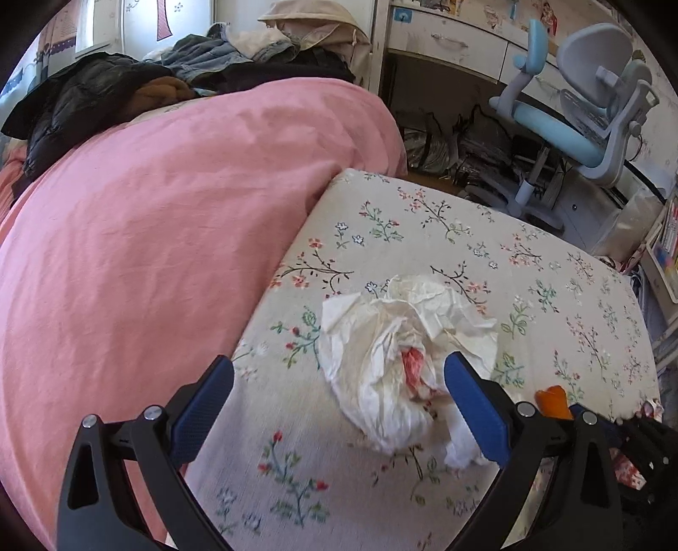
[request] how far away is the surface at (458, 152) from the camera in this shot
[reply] about 105.7cm
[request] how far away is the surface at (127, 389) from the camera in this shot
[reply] about 9.6cm
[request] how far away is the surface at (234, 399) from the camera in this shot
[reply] about 12.5cm
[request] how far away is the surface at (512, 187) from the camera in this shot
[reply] about 83.0cm
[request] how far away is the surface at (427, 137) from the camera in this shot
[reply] about 101.7cm
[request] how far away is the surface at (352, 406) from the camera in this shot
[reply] about 11.9cm
